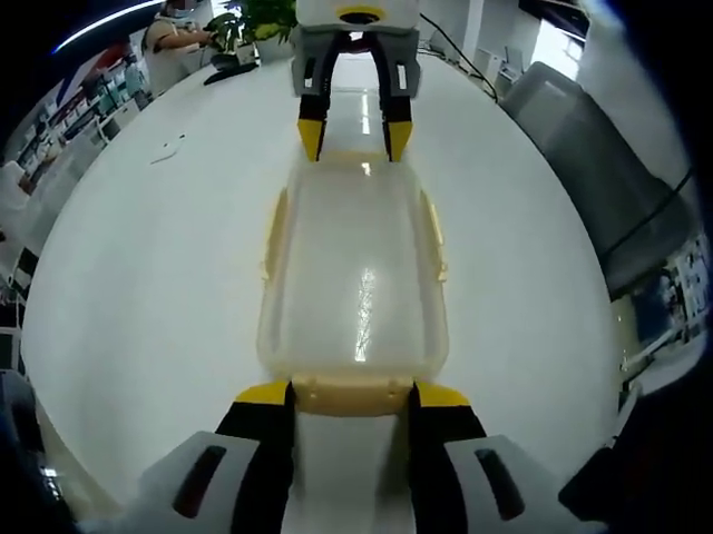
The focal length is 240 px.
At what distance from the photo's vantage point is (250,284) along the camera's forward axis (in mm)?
149

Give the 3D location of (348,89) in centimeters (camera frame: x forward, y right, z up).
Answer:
(29.6, -0.7, 30.5)

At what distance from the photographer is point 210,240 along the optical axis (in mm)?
165

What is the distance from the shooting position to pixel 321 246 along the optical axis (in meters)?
0.158

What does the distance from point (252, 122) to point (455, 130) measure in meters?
0.269

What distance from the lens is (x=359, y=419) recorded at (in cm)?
11.4

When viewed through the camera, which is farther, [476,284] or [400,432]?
[476,284]

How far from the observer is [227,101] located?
0.306 metres

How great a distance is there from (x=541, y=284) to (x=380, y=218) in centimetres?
14.7

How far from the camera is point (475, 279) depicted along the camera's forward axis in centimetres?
15.1

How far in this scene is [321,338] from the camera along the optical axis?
0.132 m

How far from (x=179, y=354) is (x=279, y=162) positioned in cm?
18.9

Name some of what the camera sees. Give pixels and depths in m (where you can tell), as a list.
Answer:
- white round table (145, 278)
- pale yellow end latch (351, 392): 0.106 m
- clear rectangular plastic food container (354, 278)

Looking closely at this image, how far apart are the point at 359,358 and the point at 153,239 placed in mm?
219

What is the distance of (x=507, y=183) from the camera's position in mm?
201

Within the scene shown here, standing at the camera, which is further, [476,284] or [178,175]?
[178,175]

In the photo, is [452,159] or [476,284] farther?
[452,159]

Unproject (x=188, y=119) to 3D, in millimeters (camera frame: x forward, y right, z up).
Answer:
(291, -311, 298)
